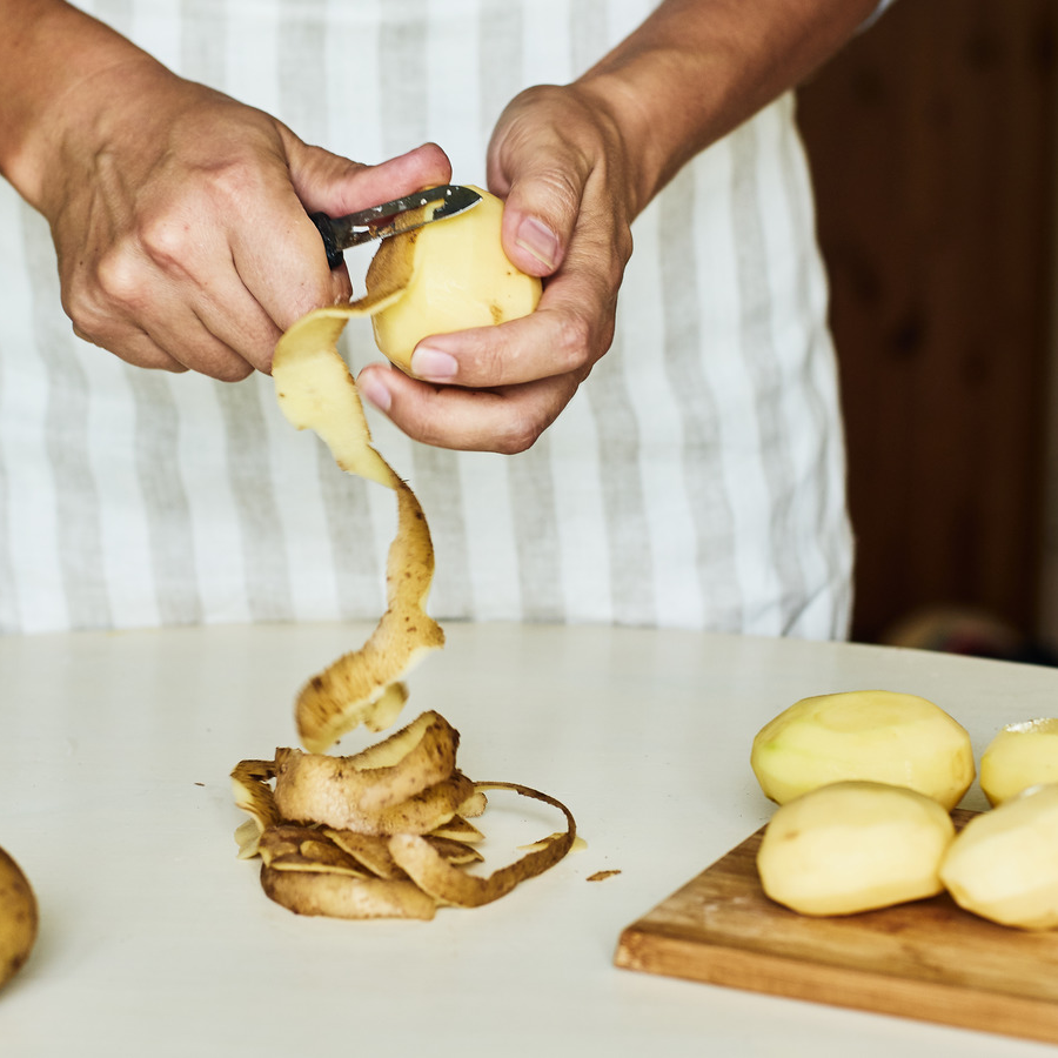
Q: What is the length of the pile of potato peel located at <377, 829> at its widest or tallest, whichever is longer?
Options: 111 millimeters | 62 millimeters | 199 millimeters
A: 111 millimeters
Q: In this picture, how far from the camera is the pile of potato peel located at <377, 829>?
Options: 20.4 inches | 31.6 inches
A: 31.6 inches
